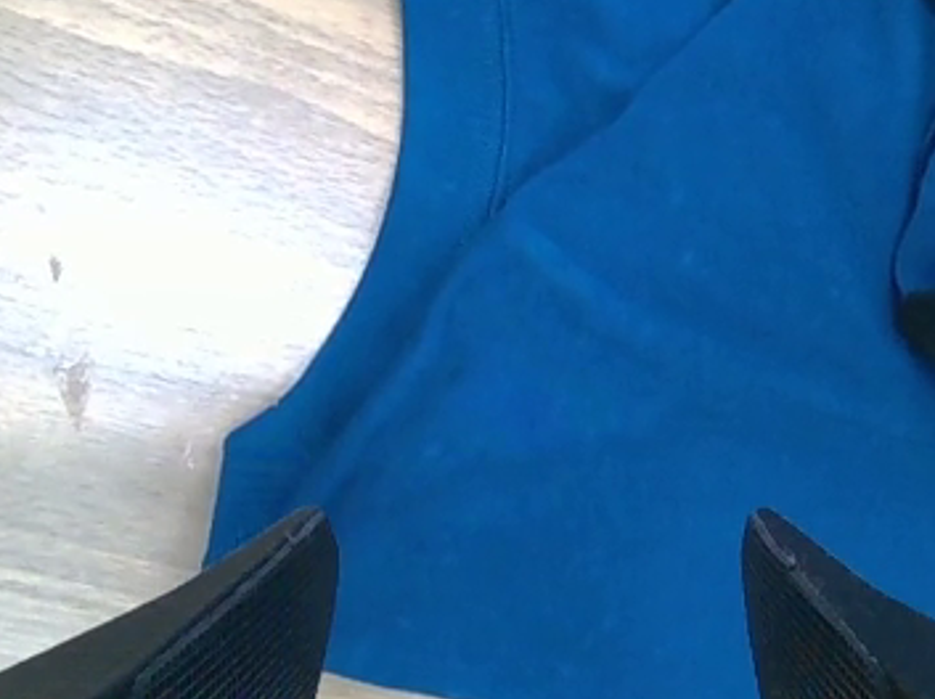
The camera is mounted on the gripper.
Distance between end-effector fingertips and the blue t-shirt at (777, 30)? Use a full sentence.
Answer:
The straight-line distance between the gripper tips and the blue t-shirt is 16.0 centimetres.
